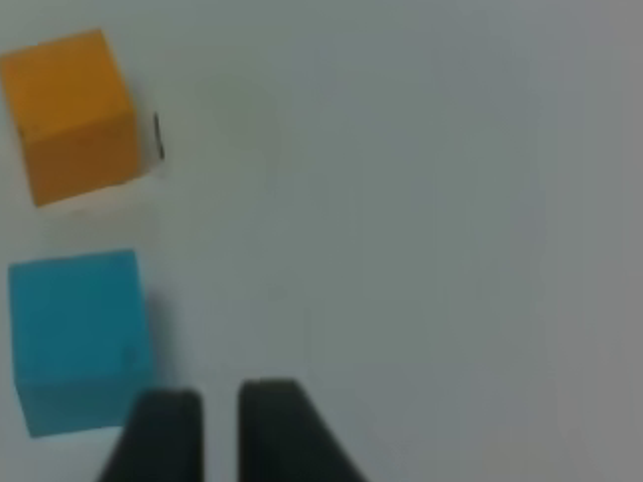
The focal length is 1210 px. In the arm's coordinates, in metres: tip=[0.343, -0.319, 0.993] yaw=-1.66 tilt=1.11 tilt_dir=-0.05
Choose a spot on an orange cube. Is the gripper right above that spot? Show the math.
Orange cube: pixel (66, 90)
Spot straight below the gripper: below the image
Error right in the image: about -0.041 m
Error up in the image: about 0.224 m
Image right, in the arm's axes = (cos(yaw), sin(yaw)) = (cos(-1.66), sin(-1.66)) = (-0.089, -0.996)
Image up, in the arm's axes = (-sin(yaw), cos(yaw)) = (0.996, -0.089)
Move = error right * image right + error up * image up = -0.041 * (-0.089, -0.996) + 0.224 * (0.996, -0.089) = (0.227, 0.021) m
Target = tip + move = (0.343, -0.319) + (0.227, 0.021) = (0.570, -0.298) m
Length of the move = sqrt(0.227^2 + 0.021^2) = 0.228 m
Lined up (within 0.02 m)? 0.228 >= 0.02, so no
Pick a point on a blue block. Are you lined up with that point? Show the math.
Blue block: pixel (78, 310)
Spot straight below the gripper: below the image
Error right in the image: about -0.036 m
Error up in the image: about 0.141 m
Image right, in the arm's axes = (cos(yaw), sin(yaw)) = (cos(-1.66), sin(-1.66)) = (-0.089, -0.996)
Image up, in the arm's axes = (-sin(yaw), cos(yaw)) = (0.996, -0.089)
Move = error right * image right + error up * image up = -0.036 * (-0.089, -0.996) + 0.141 * (0.996, -0.089) = (0.144, 0.023) m
Target = tip + move = (0.343, -0.319) + (0.144, 0.023) = (0.487, -0.296) m
Length of the move = sqrt(0.144^2 + 0.023^2) = 0.146 m
Lined up (within 0.02 m)? 0.146 >= 0.02, so no
